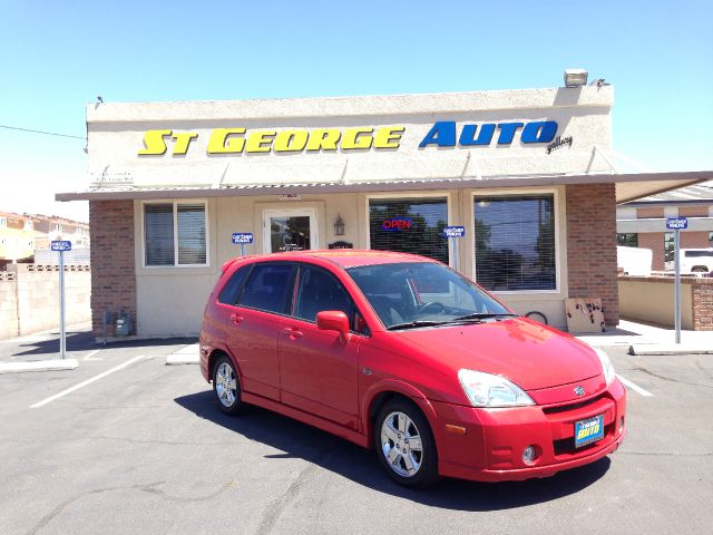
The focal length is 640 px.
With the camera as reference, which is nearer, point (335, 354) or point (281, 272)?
point (335, 354)

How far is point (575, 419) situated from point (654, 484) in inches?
36.4

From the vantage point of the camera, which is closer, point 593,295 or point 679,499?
point 679,499

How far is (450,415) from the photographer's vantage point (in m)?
4.18

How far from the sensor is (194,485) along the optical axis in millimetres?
4785

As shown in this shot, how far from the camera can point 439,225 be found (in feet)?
42.6

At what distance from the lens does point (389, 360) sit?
464 cm

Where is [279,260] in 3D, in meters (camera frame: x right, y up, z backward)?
(-0.76, 0.07, -6.34)

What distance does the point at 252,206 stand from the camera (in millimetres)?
13227

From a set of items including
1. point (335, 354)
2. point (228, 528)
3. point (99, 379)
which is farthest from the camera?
point (99, 379)

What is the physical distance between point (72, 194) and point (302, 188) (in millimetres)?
4315

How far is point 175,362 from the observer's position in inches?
404

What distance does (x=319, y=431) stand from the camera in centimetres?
612

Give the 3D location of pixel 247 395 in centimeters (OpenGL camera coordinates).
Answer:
(-107, -126, -636)

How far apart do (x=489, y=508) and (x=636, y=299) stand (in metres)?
12.7

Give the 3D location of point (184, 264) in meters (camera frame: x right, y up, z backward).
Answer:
(-3.54, 0.06, -13.24)

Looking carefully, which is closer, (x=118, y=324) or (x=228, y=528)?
(x=228, y=528)

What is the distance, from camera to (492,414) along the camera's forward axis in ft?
13.4

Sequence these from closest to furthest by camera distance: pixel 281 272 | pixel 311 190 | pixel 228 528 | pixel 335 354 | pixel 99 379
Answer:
pixel 228 528 → pixel 335 354 → pixel 281 272 → pixel 99 379 → pixel 311 190

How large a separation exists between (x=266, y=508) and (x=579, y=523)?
1.99 meters

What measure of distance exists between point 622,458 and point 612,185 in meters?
8.47

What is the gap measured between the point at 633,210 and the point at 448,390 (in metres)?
45.0

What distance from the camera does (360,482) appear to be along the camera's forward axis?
15.5 ft
